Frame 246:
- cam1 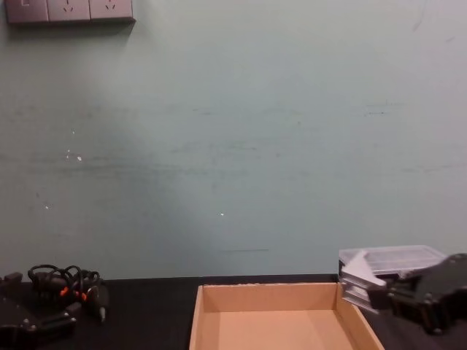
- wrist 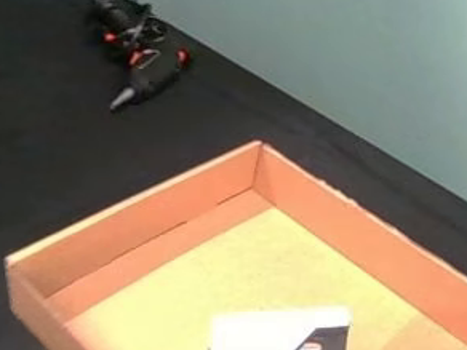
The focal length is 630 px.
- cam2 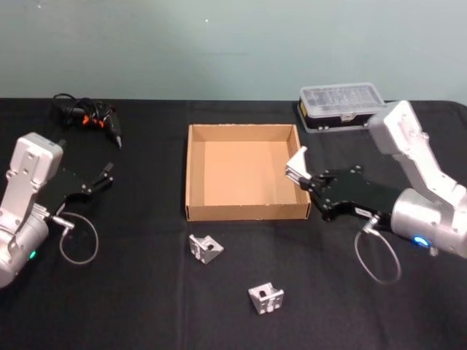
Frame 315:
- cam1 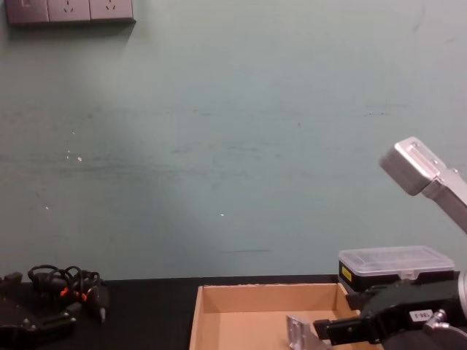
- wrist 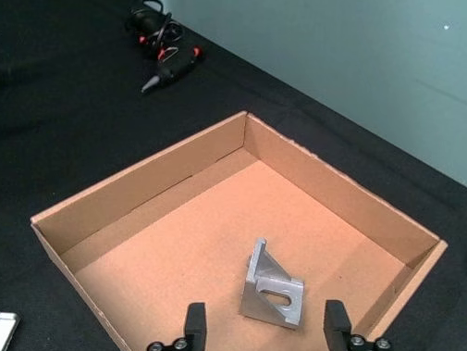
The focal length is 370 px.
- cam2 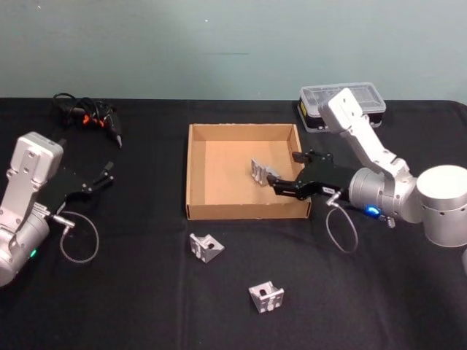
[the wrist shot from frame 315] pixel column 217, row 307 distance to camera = 24 cm
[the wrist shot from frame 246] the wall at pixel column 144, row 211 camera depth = 38 cm
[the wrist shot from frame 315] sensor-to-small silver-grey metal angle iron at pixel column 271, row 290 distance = 25 cm
